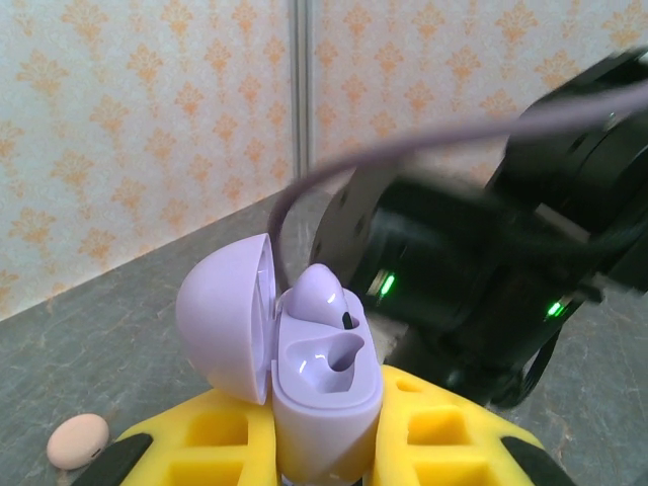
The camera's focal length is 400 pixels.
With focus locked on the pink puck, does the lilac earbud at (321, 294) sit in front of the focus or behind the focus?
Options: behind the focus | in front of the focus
in front of the focus
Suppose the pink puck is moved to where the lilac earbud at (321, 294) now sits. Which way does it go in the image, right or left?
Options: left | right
right
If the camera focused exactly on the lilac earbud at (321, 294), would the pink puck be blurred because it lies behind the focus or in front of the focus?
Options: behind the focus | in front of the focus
behind the focus
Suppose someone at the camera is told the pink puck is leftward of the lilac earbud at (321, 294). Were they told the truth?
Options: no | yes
yes
